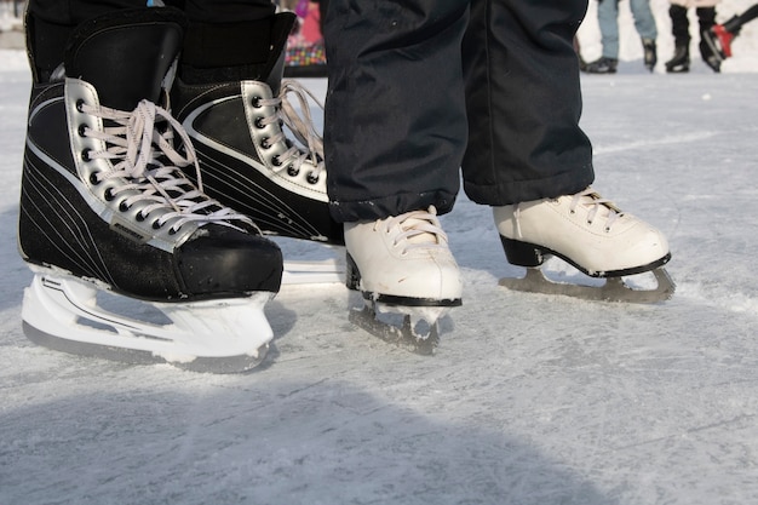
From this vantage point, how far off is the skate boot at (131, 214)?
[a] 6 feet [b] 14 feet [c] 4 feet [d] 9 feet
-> c
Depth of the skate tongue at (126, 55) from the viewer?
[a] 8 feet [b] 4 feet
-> b
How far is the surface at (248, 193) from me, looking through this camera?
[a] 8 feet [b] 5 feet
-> b
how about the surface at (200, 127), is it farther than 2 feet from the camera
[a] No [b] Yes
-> b
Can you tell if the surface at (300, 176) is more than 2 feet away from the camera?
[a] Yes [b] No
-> a
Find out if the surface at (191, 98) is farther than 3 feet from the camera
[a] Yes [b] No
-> a
